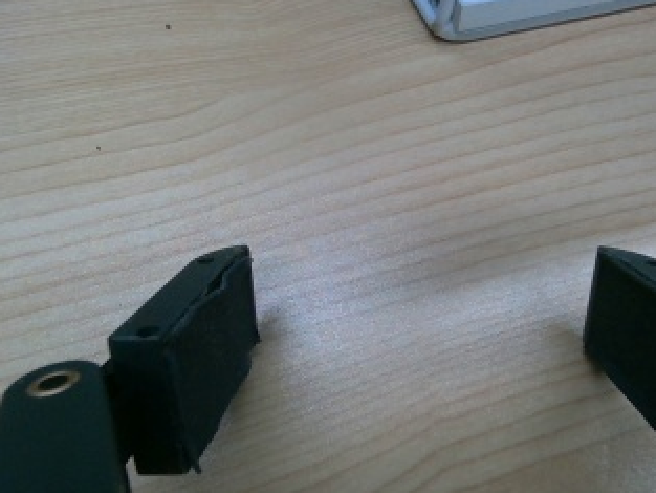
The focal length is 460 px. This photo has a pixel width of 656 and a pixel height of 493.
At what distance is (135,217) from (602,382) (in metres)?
0.122

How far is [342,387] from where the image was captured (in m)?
0.099

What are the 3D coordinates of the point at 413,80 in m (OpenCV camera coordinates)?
(0.027, -0.053, 0.143)

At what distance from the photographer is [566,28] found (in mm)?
150

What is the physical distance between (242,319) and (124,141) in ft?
0.272

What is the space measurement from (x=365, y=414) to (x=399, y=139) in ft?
0.252

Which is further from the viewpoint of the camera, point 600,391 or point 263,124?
point 263,124

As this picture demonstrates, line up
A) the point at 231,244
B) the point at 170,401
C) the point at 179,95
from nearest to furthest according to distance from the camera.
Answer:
the point at 170,401 < the point at 231,244 < the point at 179,95

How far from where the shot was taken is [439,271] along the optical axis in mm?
110

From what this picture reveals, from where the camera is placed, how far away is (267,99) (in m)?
0.144

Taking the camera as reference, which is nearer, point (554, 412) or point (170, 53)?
point (554, 412)

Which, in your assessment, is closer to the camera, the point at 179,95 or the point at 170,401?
the point at 170,401

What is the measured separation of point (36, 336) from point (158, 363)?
6.6cm

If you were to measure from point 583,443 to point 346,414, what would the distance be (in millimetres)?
50

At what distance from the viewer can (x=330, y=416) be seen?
9.7 cm

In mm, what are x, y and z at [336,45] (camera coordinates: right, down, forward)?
(3, -68, 154)

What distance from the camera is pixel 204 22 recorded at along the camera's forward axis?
0.165m

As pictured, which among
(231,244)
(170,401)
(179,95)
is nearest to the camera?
(170,401)

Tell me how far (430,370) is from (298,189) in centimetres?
5.9

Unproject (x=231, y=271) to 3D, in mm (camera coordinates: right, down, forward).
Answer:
(-17, 4, 82)

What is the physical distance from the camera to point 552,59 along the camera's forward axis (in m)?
0.143

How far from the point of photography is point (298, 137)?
135mm

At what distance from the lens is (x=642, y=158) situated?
12.1cm
